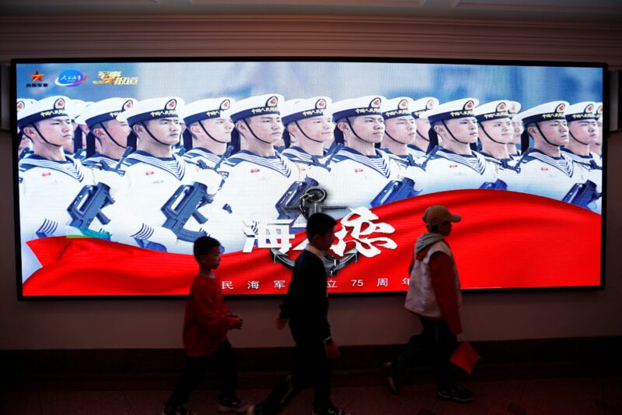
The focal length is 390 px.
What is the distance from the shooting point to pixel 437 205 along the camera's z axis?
302 centimetres

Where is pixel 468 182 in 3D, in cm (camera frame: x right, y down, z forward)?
(135, -21, 334)

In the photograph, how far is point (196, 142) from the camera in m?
3.23

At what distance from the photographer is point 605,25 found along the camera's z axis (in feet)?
11.5

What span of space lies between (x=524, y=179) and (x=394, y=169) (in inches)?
45.1

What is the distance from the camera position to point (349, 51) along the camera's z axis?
337 cm

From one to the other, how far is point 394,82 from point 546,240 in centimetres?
192

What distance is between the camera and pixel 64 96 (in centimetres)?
321

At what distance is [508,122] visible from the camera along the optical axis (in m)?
3.35

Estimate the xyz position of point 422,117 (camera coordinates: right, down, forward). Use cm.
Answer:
(95, -76, 331)

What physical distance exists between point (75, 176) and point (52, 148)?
0.29 m

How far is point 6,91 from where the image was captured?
10.6 ft

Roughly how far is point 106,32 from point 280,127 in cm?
171

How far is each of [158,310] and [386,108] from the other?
2.58 meters

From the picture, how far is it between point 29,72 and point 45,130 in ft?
1.63

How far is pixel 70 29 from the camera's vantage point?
332 centimetres

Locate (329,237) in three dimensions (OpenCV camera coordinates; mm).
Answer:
(111, 180, 2375)

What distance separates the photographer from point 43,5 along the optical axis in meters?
3.15
